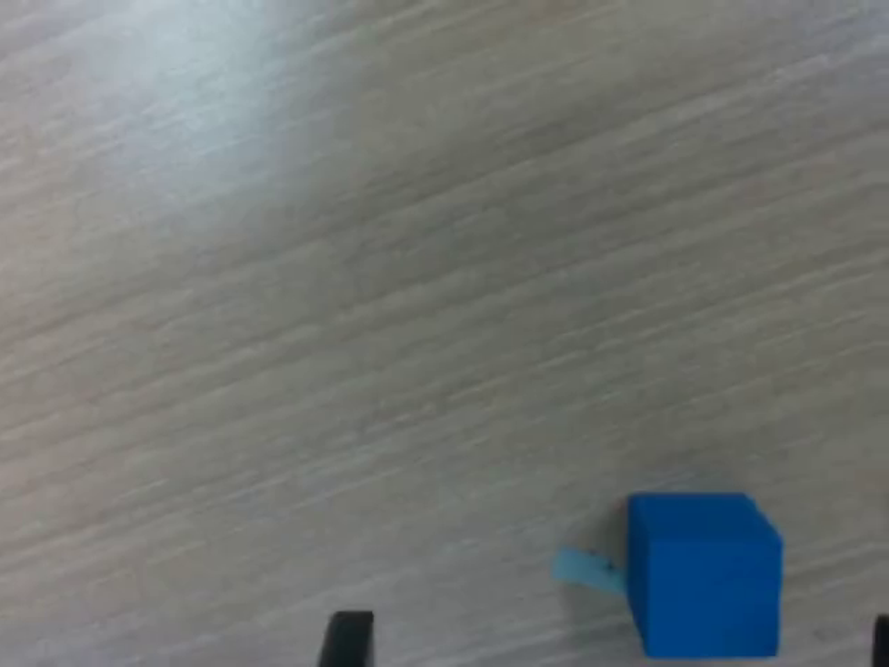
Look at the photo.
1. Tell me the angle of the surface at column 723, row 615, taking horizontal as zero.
about 4°
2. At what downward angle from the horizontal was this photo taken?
about 79°
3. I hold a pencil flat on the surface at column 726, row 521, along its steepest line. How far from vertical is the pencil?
about 1°
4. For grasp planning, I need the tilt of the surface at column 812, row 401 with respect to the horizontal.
about 0°
